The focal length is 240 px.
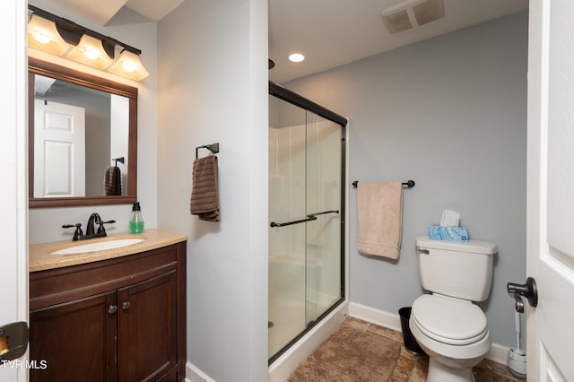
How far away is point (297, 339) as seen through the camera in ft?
5.78

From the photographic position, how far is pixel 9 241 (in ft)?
1.55

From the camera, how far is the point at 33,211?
1.36 meters

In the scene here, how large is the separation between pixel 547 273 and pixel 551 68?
0.44 metres

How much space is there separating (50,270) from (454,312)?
2.10 m

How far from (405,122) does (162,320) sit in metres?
2.29

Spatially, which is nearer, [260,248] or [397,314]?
[260,248]

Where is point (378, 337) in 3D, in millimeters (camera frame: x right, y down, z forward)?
(759, 1211, 2008)

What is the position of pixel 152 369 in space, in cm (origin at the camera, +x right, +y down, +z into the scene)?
(-76, 101, 137)

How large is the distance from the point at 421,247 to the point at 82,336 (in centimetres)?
209

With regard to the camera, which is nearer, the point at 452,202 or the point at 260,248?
the point at 260,248

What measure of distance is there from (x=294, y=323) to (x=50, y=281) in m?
1.50

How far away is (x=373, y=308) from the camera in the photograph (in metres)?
2.25

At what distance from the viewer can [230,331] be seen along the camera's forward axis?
1.35m

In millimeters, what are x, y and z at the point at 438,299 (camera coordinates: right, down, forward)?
(1004, 724, 1615)

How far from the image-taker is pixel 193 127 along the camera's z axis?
5.13 ft

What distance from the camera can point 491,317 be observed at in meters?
1.76

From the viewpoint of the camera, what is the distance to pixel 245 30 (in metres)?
1.26

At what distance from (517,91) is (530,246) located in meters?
1.61

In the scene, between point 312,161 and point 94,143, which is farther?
point 312,161

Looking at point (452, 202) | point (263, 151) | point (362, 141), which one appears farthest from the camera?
point (362, 141)

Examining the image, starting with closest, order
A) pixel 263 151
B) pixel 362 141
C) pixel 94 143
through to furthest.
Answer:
pixel 263 151 < pixel 94 143 < pixel 362 141

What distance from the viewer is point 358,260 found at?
2.34 metres
